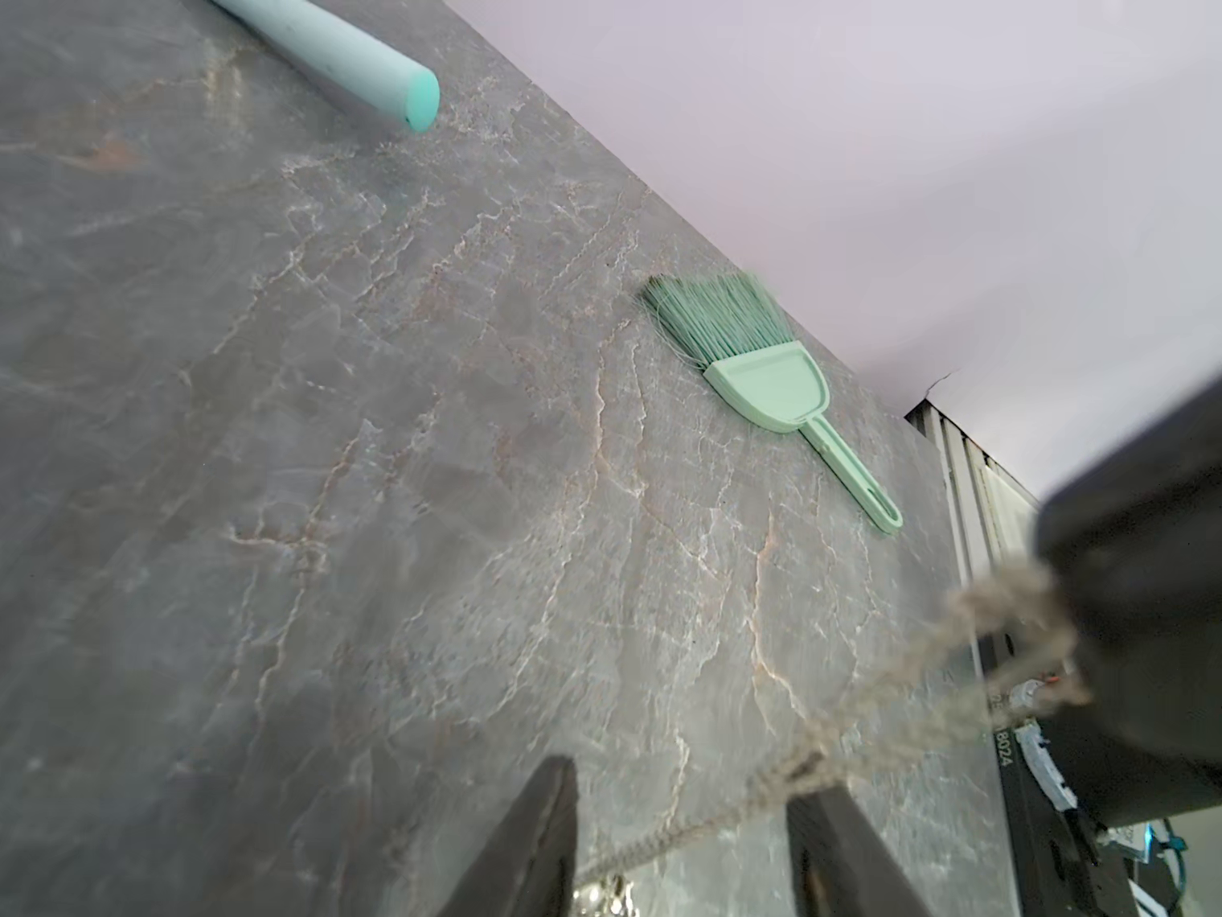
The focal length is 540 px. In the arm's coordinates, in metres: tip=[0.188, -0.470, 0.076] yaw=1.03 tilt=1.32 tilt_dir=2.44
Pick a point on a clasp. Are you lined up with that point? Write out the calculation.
Clasp: at (604, 899)
Going straight down, the gripper lands at: (672, 782)
Gap right in the image ≈ 0.016 m (as if seen from straight overhead; perspective puts the point's pixel left of the landing spot)
Gap up in the image ≈ -0.005 m
Image right, in the arm's axes = (cos(yaw), sin(yaw)) = (cos(1.03), sin(1.03)) = (0.515, 0.857)
Image up, in the arm's axes = (-sin(yaw), cos(yaw)) = (-0.857, 0.515)
Move = gap right × image right + gap up × image up = 0.016 × (0.515, 0.857) + (-0.005) × (-0.857, 0.515) = (0.013, 0.011) m
Goal = tip + move = (0.188, -0.470) + (0.013, 0.011) = (0.201, -0.459) m
Distance to move = √(0.013² + 0.011²) = 0.017 m
Lined up (within 0.02 m)? 0.017 < 0.02, so yes
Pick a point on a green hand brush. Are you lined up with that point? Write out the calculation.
Green hand brush: at (762, 377)
Going straight down, the gripper lands at: (672, 782)
Gap right in the image ≈ 0.094 m
Gap up in the image ≈ 0.244 m
Image right, in the arm's axes = (cos(yaw), sin(yaw)) = (cos(1.03), sin(1.03)) = (0.515, 0.857)
Image up, in the arm's axes = (-sin(yaw), cos(yaw)) = (-0.857, 0.515)
Move = gap right × image right + gap up × image up = 0.094 × (0.515, 0.857) + 0.244 × (-0.857, 0.515) = (-0.161, 0.206) m
Goal = tip + move = (0.188, -0.470) + (-0.161, 0.206) = (0.027, -0.264) m
Distance to move = √((-0.161)² + 0.206²) = 0.261 m
Lined up (within 0.02 m)? 0.261 ≥ 0.02, so no
